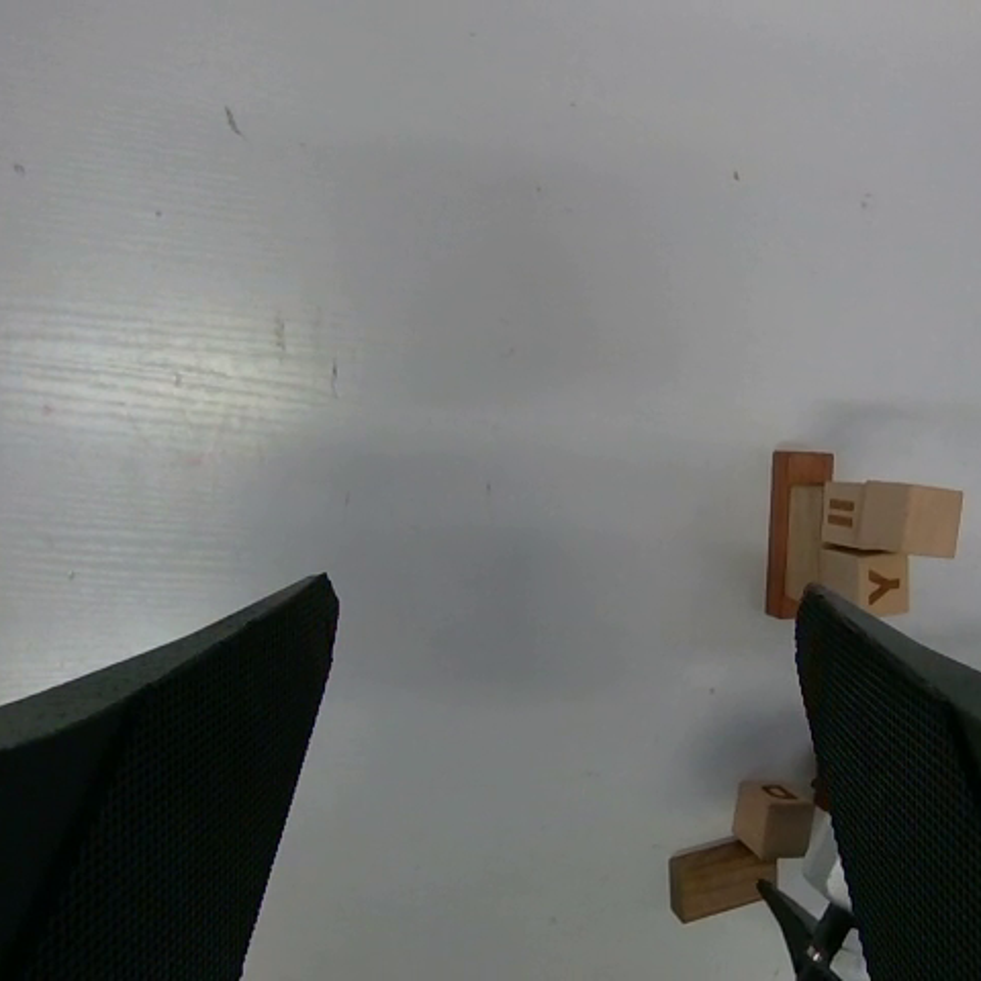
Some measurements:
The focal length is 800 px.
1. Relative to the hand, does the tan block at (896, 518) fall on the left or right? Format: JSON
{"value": "right"}
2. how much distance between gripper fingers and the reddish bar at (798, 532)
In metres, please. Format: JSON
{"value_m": 0.286}
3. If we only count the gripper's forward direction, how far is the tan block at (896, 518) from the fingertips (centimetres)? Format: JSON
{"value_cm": 13.2}
